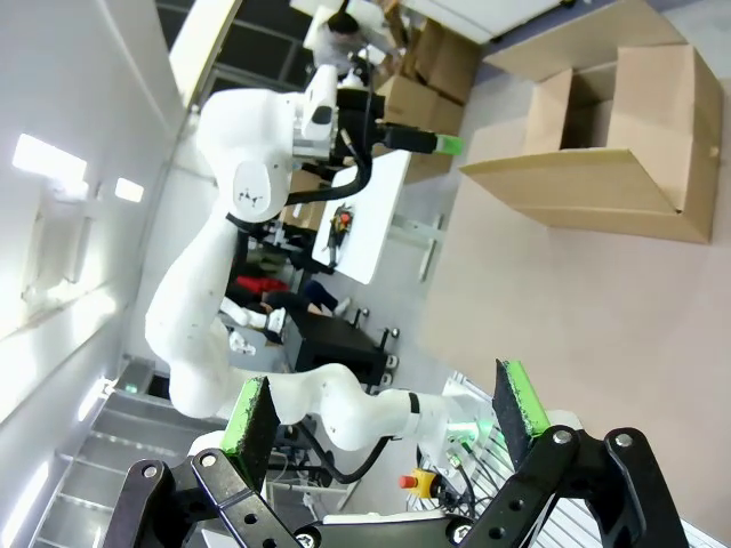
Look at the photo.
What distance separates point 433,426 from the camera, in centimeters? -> 91.9 cm
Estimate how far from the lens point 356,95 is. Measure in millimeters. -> 488 mm
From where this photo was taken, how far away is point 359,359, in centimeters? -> 285.1 cm
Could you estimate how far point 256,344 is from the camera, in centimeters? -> 346.5 cm
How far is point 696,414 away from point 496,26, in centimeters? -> 290.1 cm
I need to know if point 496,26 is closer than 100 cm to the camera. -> no
